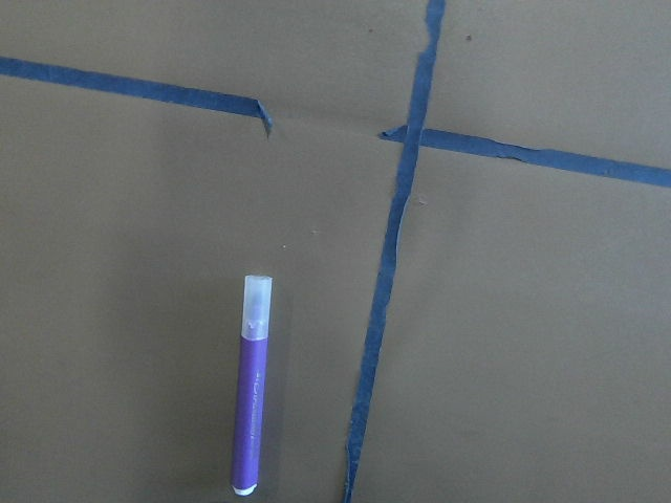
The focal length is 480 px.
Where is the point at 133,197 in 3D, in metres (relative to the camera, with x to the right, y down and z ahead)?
(-0.119, -0.031, 0.285)

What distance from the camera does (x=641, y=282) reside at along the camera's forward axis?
285mm

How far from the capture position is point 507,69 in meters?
0.273

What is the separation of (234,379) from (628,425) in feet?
0.797

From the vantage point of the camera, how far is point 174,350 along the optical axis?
0.295 meters

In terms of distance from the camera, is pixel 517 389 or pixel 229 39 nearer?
pixel 229 39

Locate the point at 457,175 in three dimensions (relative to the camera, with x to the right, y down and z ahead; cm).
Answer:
(7.0, -4.3, 28.0)

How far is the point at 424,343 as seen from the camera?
0.292m

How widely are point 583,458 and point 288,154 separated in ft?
0.847

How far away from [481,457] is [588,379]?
8.0cm

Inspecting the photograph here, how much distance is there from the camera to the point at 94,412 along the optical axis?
301 mm

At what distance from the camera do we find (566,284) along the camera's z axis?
28.6cm

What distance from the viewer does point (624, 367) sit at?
0.292 meters

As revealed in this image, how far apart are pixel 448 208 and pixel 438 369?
0.320 ft

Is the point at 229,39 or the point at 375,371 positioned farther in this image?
the point at 375,371

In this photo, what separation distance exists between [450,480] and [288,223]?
188 mm

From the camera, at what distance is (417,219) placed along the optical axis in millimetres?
284

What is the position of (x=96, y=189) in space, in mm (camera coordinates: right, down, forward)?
(-141, -36, 285)

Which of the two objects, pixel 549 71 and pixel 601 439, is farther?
pixel 601 439

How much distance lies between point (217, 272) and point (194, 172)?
0.061 meters

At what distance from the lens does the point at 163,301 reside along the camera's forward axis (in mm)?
292
